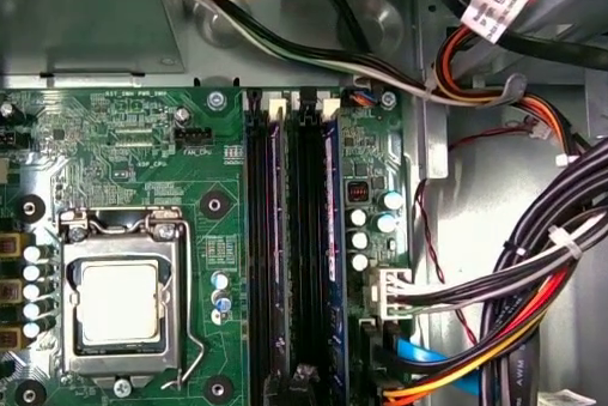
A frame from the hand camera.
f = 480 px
Q: I'm curious how wide the CPU socket seen at (126, 294) is. Tell me briefly.
A: roughly 5.0 cm
Q: In this picture, how far from the camera is the motherboard seen at (108, 260)? Answer in a sentence.
A: The camera is 18.8 cm from the motherboard seen at (108, 260).
Q: Estimate depth: the CPU socket seen at (126, 294). Answer in a sentence.
A: I'd estimate 18.8 cm.
